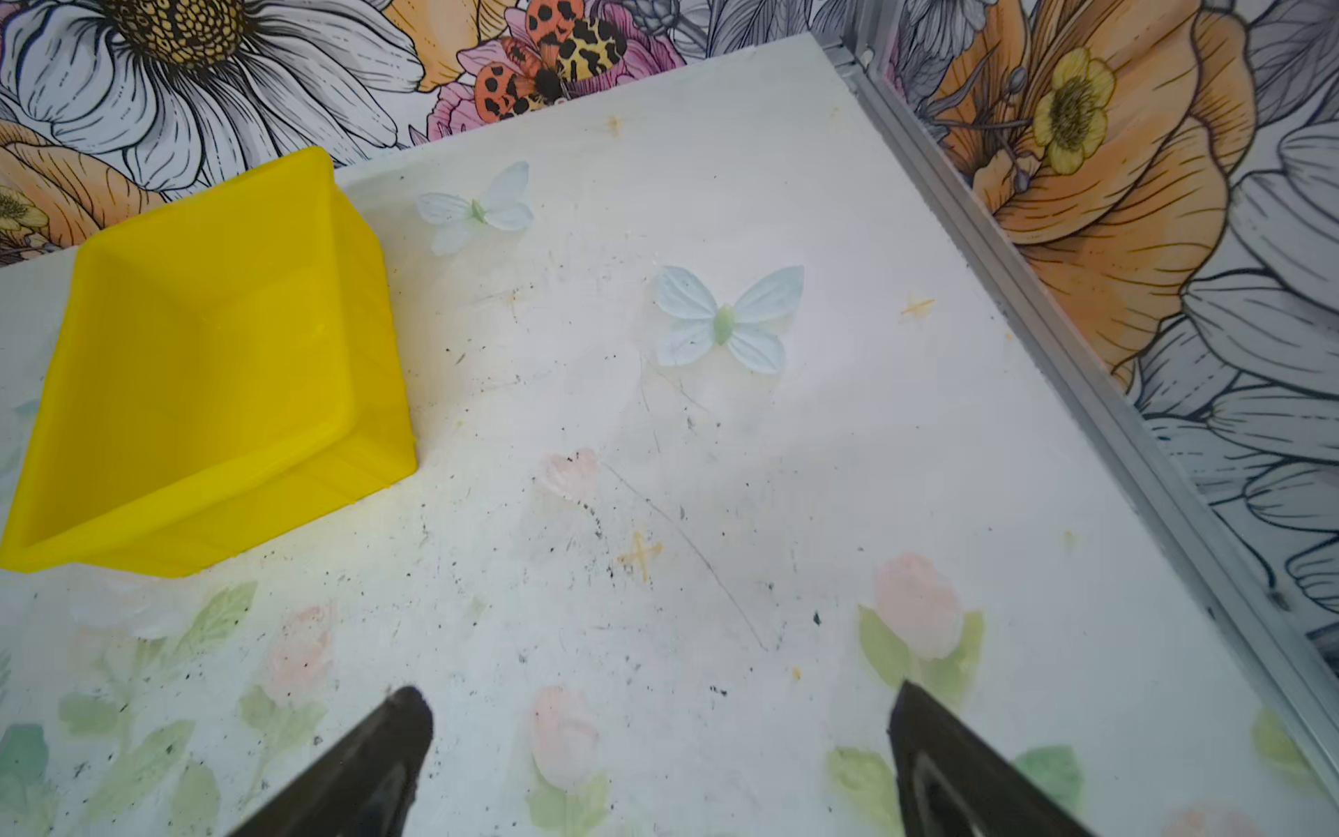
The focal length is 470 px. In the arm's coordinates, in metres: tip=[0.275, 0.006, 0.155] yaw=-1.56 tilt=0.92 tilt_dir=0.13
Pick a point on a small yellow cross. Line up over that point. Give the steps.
Small yellow cross: at (639, 556)
Going straight down, the gripper lands at: (698, 689)
Error right in the image: about -0.030 m
Error up in the image: about 0.060 m
Image right, in the arm's axes = (cos(yaw), sin(yaw)) = (cos(-1.56), sin(-1.56)) = (0.011, -1.000)
Image up, in the arm's axes = (-sin(yaw), cos(yaw)) = (1.000, 0.011)
Move = error right * image right + error up * image up = -0.030 * (0.011, -1.000) + 0.060 * (1.000, 0.011) = (0.060, 0.031) m
Target = tip + move = (0.275, 0.006) + (0.060, 0.031) = (0.335, 0.037) m
Length of the move = sqrt(0.060^2 + 0.031^2) = 0.068 m
Lined up to begin with (within 0.02 m)? 0.068 >= 0.02, so no
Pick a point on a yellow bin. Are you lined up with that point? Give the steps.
Yellow bin: at (225, 413)
Going straight down, the gripper lands at: (698, 689)
Error right in the image: about -0.331 m
Error up in the image: about 0.165 m
Image right, in the arm's axes = (cos(yaw), sin(yaw)) = (cos(-1.56), sin(-1.56)) = (0.011, -1.000)
Image up, in the arm's axes = (-sin(yaw), cos(yaw)) = (1.000, 0.011)
Move = error right * image right + error up * image up = -0.331 * (0.011, -1.000) + 0.165 * (1.000, 0.011) = (0.161, 0.333) m
Target = tip + move = (0.275, 0.006) + (0.161, 0.333) = (0.436, 0.339) m
Length of the move = sqrt(0.161^2 + 0.333^2) = 0.370 m
Lined up (within 0.02 m)? 0.370 >= 0.02, so no
